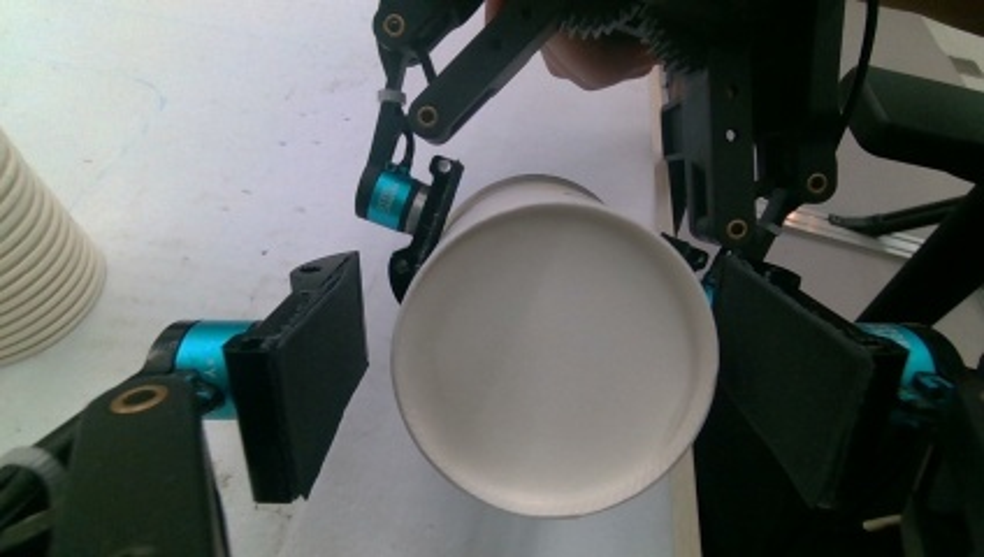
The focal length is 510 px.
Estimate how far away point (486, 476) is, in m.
0.088
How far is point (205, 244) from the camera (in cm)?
24.5
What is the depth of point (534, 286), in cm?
7.3
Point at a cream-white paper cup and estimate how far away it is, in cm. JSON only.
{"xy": [52, 265], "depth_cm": 19.6}
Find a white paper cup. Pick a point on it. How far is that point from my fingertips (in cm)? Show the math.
Where the fingertips would meet: pixel (535, 311), depth ≈ 11.4 cm
White paper cup: pixel (555, 337), depth ≈ 7.4 cm
Ahead = object depth - fingertip depth = 7.4 - 11.4 = -4.0 cm
Right of the fingertips ≈ 0.0 cm
Down from the fingertips ≈ 0.1 cm
Straight-line distance = √(ahead² + right² + down²) = √((-4.0)² + 0.0² + 0.1²) = 4.0 cm
